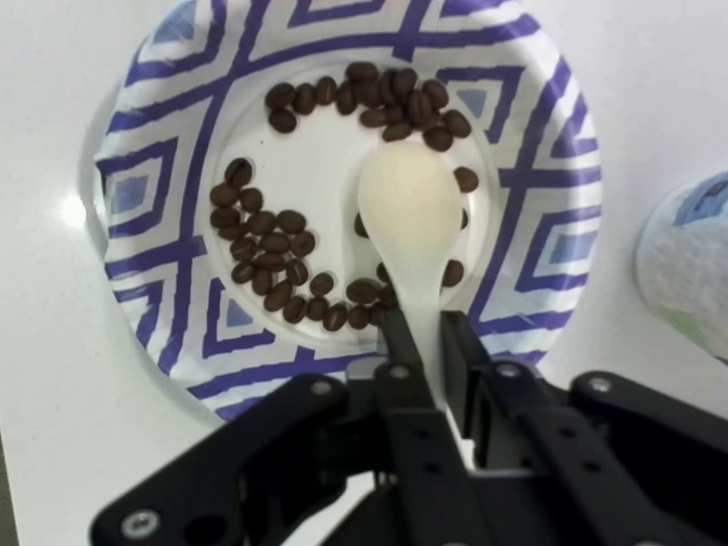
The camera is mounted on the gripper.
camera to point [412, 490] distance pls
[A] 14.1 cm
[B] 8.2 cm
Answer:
[B]
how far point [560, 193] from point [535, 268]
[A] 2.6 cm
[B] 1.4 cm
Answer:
[A]
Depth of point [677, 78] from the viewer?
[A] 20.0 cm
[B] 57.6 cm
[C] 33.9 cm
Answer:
[A]
